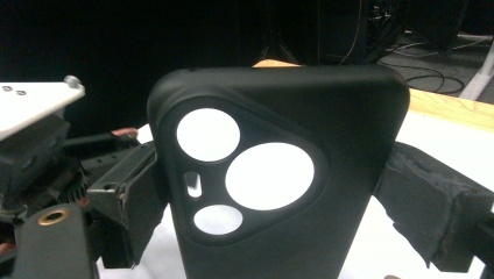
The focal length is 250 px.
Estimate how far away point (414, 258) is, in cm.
22.9
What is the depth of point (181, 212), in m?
0.086
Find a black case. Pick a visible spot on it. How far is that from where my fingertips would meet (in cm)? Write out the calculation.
Where the fingertips would meet: pixel (266, 158), depth ~ 11.2 cm
Black case: pixel (330, 109), depth ~ 7.2 cm
Forward = object depth - fingertip depth = 7.2 - 11.2 = -4.0 cm
Right of the fingertips ~ 1.5 cm
Down from the fingertips ~ -1.7 cm
Total distance = sqrt(forward**2 + right**2 + down**2) = sqrt((-4.0)**2 + 1.5**2 + (-1.7)**2) = 4.6 cm
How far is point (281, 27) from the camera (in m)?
1.475
